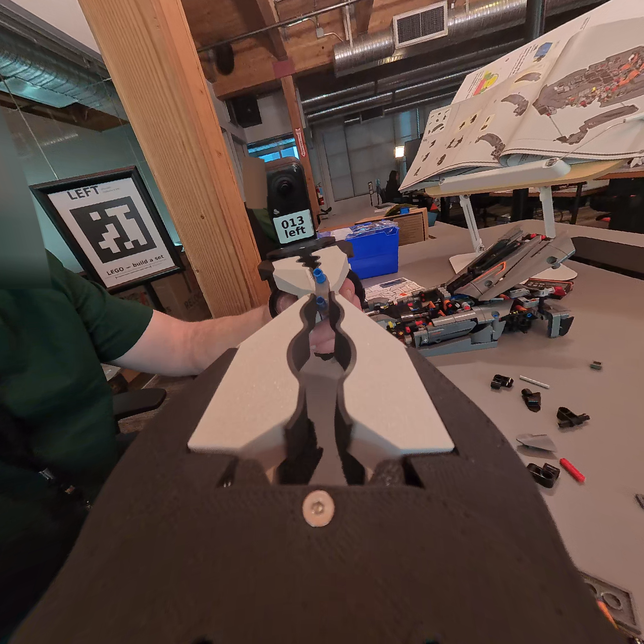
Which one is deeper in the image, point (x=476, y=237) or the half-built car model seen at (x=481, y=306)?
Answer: point (x=476, y=237)
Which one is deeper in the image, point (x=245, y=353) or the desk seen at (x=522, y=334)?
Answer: desk seen at (x=522, y=334)
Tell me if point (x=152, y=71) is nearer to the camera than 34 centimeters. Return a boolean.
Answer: False
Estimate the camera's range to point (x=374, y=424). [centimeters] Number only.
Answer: 6.9
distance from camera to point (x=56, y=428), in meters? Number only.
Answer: 0.316
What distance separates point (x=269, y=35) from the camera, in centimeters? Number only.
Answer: 388.4
